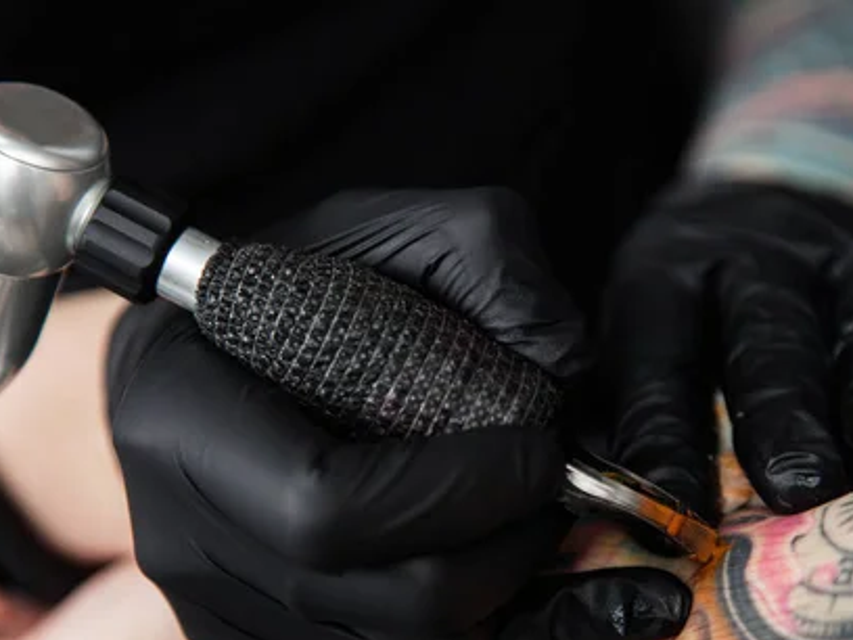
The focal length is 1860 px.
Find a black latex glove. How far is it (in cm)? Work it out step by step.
Pixel: (373, 509)
Edges: (109, 379), (686, 605)
Span in the image = √((686 − 109)² + (605 − 379)²) = 620 px
Actual span ≈ 12.7 cm
Distance = focal length × actual span ÷ span in the image = 1860 × 12.7 ÷ 620 = 38.1 cm
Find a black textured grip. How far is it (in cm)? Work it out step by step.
Pixel: (366, 346)
Edges: (199, 287), (550, 417)
Span in the image = √((550 − 199)² + (417 − 287)²) = 374 px
Actual span ≈ 7.3 cm
Distance = focal length × actual span ÷ span in the image = 1860 × 7.3 ÷ 374 = 36.3 cm
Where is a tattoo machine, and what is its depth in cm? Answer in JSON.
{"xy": [233, 291], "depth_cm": 36.3}
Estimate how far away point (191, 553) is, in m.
0.39
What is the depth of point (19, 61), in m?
0.51
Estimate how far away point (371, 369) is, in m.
0.36
